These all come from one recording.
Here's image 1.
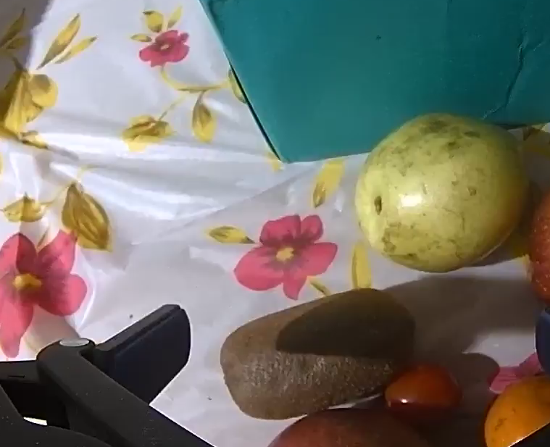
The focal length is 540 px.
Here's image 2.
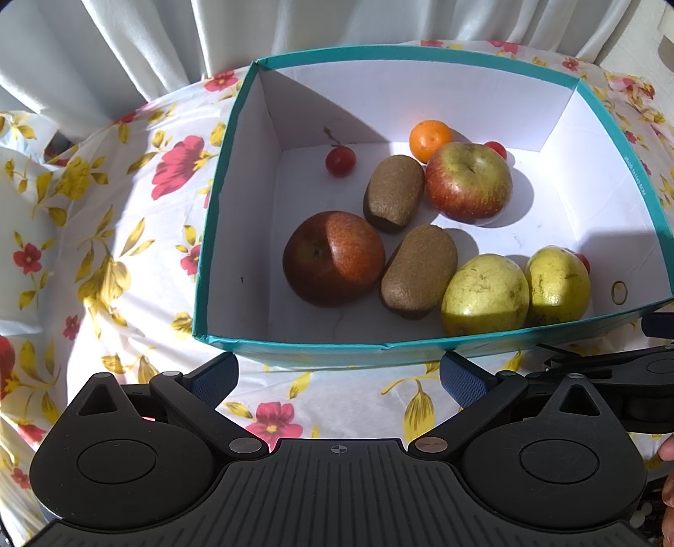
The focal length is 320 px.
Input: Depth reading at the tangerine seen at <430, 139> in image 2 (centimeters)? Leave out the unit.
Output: 24.4
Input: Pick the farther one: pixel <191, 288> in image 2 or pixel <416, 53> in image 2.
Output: pixel <191, 288> in image 2
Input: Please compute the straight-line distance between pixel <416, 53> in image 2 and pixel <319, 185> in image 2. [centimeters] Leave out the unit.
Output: 14.3
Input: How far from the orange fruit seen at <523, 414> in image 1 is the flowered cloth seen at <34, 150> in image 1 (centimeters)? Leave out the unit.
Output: 28.4
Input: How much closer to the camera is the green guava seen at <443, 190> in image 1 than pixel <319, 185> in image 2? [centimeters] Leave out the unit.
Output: 10.5
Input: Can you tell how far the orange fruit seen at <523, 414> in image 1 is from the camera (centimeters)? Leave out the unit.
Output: 15.7
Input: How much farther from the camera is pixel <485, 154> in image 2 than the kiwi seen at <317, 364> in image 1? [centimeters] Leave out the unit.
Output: 2.9
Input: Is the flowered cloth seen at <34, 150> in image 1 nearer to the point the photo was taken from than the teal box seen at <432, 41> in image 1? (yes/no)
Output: No.
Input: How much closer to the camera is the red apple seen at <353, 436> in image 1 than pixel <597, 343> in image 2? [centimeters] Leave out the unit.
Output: 3.7
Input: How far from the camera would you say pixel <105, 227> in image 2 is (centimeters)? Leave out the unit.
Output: 28.5
